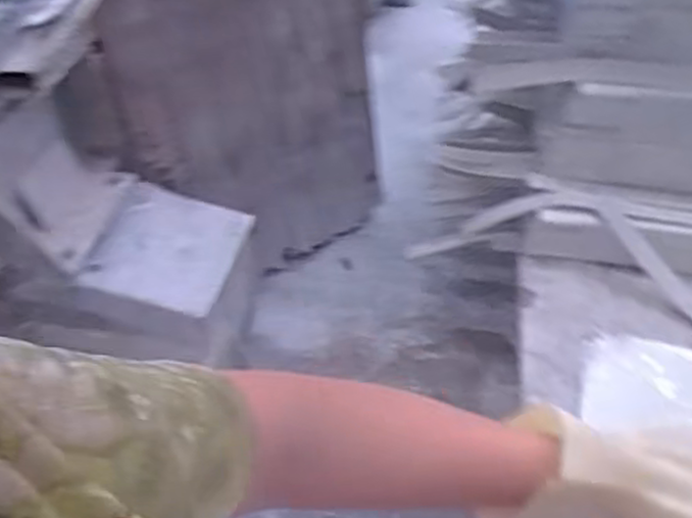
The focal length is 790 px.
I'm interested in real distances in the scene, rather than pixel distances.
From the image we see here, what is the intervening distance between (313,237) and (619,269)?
70.7 cm

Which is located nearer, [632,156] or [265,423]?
[265,423]

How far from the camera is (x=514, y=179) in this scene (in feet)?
4.995

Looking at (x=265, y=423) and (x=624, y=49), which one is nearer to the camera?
(x=265, y=423)

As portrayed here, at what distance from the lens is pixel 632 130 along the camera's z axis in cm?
143.3

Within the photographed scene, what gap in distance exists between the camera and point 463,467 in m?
0.421

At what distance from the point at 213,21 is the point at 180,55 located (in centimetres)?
8.4

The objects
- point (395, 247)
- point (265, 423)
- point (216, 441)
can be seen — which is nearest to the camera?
point (216, 441)

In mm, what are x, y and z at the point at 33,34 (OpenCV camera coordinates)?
(-475, -341, 1194)

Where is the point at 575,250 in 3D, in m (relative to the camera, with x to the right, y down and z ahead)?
(0.427, -0.015, 1.465)

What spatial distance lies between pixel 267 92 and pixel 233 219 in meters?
0.299

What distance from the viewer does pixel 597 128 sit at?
144.0 cm

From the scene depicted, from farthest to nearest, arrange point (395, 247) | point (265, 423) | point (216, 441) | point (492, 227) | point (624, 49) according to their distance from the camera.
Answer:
point (395, 247) → point (492, 227) → point (624, 49) → point (265, 423) → point (216, 441)

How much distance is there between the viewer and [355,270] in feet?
6.052

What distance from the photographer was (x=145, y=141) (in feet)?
4.820

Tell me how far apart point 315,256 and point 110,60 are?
672 millimetres

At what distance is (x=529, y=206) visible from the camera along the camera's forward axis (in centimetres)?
146.3

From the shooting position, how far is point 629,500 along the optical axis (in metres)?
0.430

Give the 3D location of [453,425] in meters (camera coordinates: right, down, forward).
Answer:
(0.057, 0.089, 0.419)

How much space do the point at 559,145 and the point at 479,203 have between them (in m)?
0.216

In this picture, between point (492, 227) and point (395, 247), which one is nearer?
point (492, 227)

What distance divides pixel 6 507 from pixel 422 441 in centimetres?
23.1

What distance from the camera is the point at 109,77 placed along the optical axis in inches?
53.92
